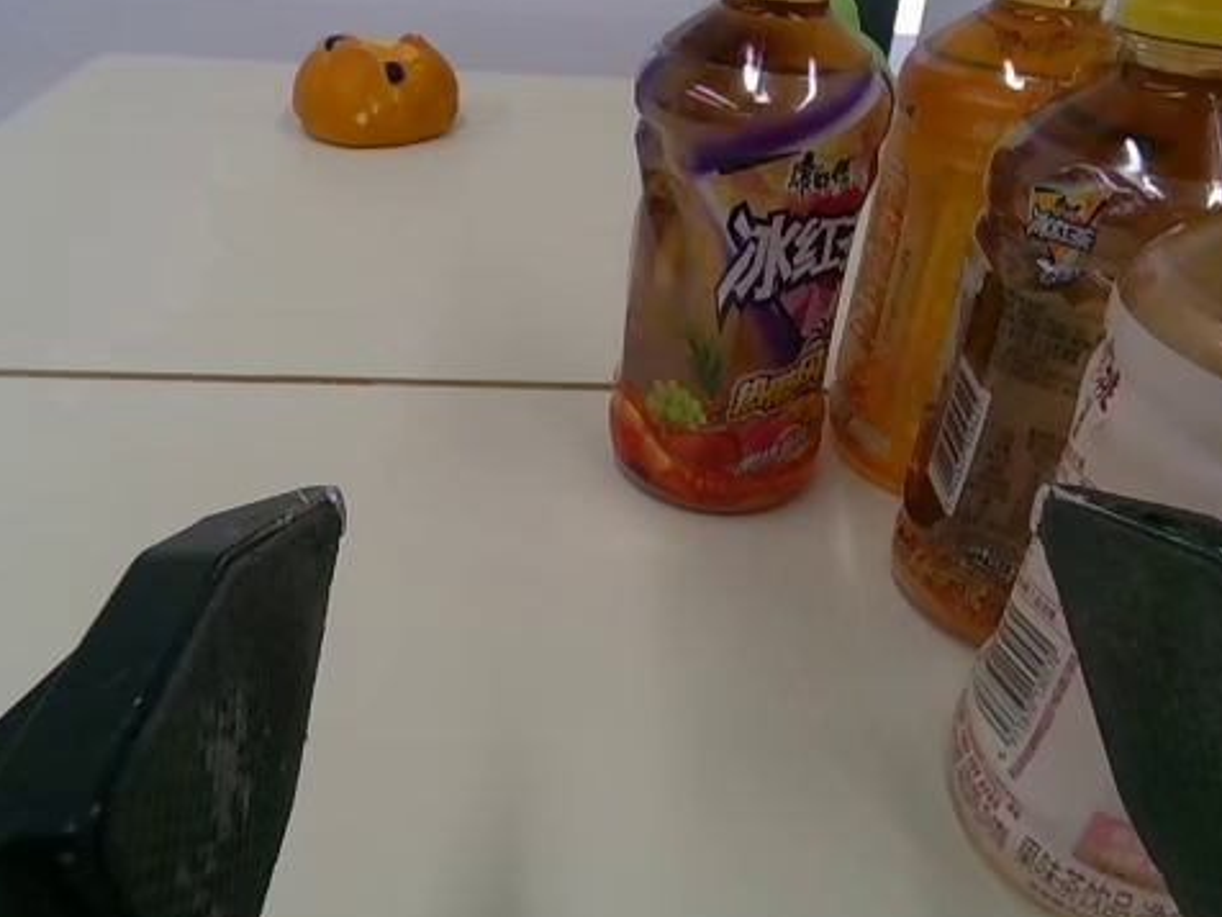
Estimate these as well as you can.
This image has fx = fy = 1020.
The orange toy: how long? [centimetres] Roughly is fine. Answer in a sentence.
Taking its longest dimension, the orange toy measures about 8 centimeters.
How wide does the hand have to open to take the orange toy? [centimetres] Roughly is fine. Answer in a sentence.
Width-wise, the orange toy comes in at 6 centimeters.
